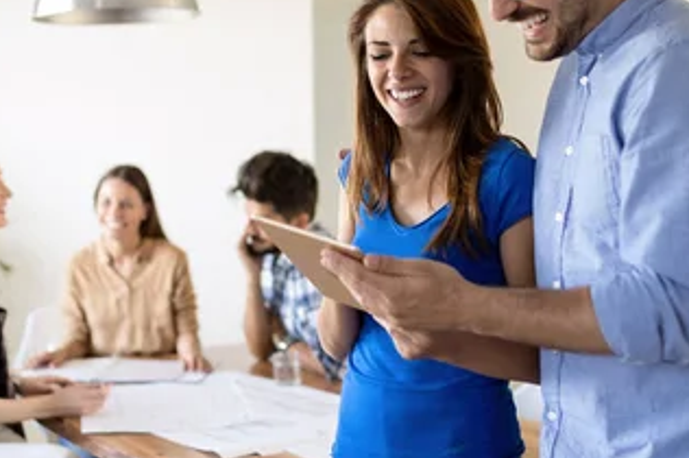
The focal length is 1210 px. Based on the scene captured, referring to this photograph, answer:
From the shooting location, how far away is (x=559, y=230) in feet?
4.75

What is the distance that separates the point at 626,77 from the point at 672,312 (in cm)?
27

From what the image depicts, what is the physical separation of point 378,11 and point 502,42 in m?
4.90

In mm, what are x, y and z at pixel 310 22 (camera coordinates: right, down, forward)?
(-151, -918, 5394)

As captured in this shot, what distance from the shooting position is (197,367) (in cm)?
344

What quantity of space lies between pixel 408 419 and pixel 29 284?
3845 mm

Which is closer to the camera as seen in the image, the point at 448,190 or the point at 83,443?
the point at 448,190

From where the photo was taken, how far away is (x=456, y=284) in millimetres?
1377

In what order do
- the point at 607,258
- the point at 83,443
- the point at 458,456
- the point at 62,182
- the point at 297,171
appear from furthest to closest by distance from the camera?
1. the point at 62,182
2. the point at 297,171
3. the point at 83,443
4. the point at 458,456
5. the point at 607,258

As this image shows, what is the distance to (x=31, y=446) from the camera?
9.76 ft

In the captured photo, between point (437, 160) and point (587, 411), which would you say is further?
point (437, 160)

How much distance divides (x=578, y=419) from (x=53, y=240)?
162 inches

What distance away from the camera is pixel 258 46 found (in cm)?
538

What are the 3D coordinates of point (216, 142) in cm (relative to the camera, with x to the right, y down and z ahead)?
(-57, -38, 538)

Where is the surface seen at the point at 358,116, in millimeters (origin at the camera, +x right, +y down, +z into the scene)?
(21, -167, 1799)

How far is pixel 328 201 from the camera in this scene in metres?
6.93

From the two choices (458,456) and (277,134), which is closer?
(458,456)

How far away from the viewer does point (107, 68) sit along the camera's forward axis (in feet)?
17.4

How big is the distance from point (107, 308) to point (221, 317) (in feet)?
5.61

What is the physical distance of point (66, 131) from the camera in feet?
17.3

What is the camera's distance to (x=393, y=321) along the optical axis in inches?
56.3

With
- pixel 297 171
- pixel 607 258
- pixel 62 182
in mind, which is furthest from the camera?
pixel 62 182

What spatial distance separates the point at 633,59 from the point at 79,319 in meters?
2.65
